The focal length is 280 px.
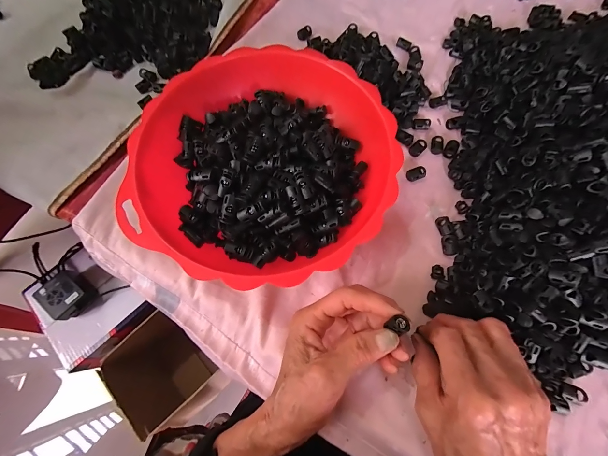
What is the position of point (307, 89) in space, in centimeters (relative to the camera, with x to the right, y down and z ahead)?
(0.4, -15.7, 31.5)

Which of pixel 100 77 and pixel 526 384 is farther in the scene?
pixel 100 77

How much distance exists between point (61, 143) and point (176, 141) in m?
0.144

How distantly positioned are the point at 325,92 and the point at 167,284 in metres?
0.269

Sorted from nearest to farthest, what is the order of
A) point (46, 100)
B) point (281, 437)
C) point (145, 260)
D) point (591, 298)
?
point (281, 437)
point (591, 298)
point (145, 260)
point (46, 100)

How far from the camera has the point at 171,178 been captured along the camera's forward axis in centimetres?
28.3

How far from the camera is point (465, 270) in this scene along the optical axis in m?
0.263

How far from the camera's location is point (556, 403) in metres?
0.231

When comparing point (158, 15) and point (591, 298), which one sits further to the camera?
point (158, 15)

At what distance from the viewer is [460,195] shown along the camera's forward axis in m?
0.309

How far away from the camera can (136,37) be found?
37.2 centimetres

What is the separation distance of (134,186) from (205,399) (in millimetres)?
473

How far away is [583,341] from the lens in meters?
0.234

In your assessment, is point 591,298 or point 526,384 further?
point 591,298

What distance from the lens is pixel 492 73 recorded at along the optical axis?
33.5 centimetres

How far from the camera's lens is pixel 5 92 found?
13.94 inches

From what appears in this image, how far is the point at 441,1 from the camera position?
0.411 m

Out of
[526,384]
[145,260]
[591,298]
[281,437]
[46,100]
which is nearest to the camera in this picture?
[526,384]

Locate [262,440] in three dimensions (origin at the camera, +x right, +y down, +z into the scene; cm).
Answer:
(-3.1, 16.0, 20.7)

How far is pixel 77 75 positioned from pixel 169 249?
322mm

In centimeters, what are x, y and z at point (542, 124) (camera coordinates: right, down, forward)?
(23.9, -10.4, 27.8)

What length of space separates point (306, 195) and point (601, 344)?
0.285 metres

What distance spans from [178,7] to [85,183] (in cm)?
27.0
